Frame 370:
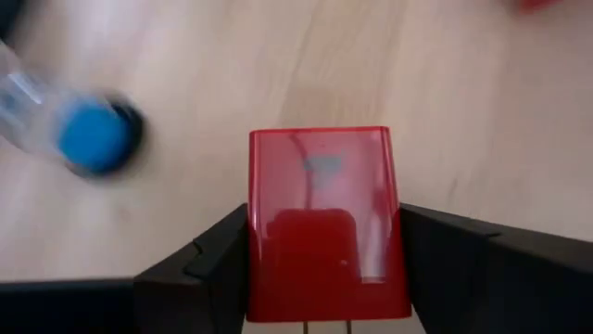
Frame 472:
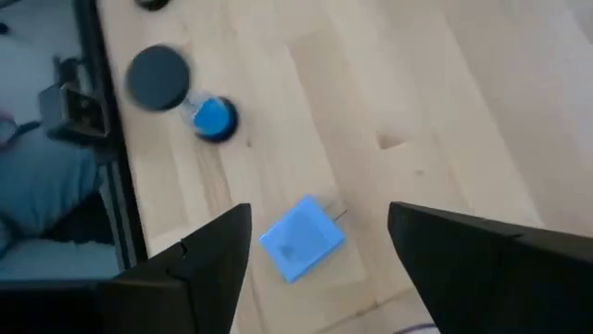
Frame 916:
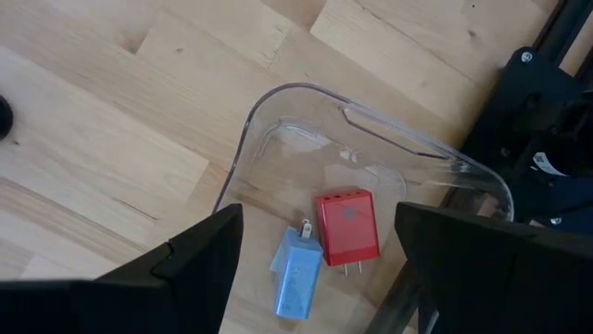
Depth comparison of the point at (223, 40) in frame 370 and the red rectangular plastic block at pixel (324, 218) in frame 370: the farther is the point at (223, 40) in frame 370.
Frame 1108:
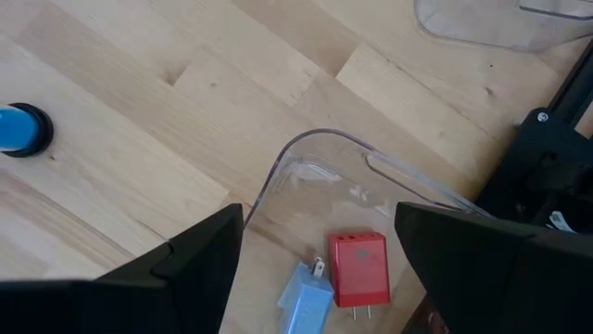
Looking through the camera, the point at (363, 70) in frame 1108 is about 287 mm away.
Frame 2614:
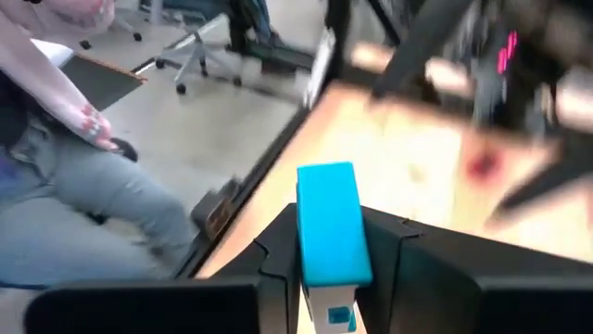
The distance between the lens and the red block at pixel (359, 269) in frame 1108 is 255 mm.
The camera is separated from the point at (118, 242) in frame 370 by 157 mm.
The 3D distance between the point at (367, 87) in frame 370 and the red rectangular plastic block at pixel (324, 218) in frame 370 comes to 94 mm.
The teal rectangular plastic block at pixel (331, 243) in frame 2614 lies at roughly 76 mm from the camera.
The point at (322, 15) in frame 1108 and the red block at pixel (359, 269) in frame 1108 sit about 234 mm from each other.
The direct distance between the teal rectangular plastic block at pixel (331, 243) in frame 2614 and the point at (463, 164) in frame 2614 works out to 531 mm.
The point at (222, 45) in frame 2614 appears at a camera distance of 2292 mm.
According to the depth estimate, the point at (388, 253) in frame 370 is 84 mm from the camera.
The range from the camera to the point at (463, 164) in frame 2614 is 524 mm.
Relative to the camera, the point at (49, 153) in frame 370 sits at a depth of 180 mm.
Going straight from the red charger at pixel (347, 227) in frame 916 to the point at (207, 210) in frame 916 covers 124 mm.
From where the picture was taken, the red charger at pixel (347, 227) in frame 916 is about 255 mm away.
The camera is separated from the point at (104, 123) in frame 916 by 253 mm.
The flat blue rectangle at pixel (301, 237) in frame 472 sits 228 mm from the camera.
